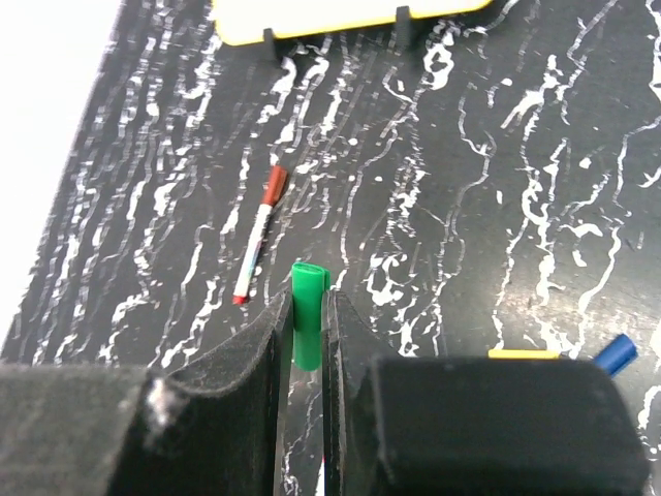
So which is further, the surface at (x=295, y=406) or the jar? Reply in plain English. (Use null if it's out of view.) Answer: null
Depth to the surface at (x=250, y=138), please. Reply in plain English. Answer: Relative to the camera, the surface at (x=250, y=138) sits at a depth of 444 millimetres.
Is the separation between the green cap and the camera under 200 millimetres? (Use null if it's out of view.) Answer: yes
